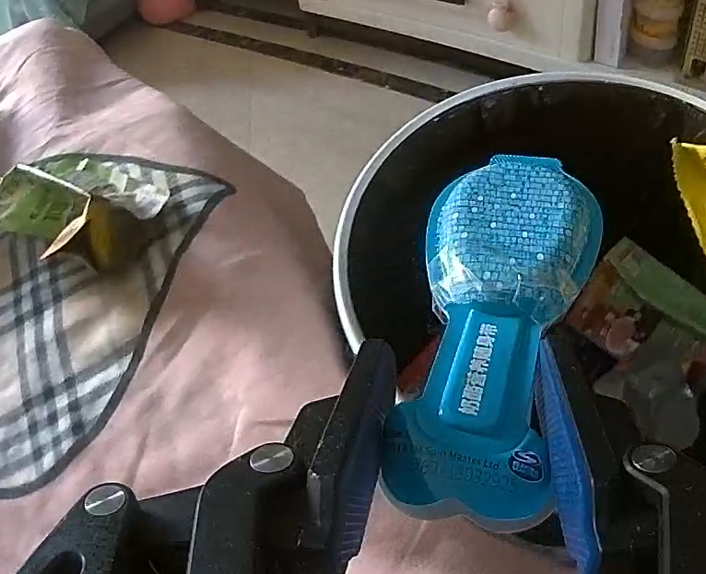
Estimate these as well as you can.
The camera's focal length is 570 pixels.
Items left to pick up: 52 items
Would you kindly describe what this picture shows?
A gripper with black and blue fingers holds a blue package over a round dark bin containing some wrappers, beside a pink fabric surface with a plaid patch and a crumpled green wrapper on it.
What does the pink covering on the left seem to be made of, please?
Soft fabric
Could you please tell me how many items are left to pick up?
There are 52 items left to pick up.
between the surface at (189,290) and the surface at (134,528) which is further from camera
the surface at (189,290)
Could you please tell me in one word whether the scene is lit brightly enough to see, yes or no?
Yes
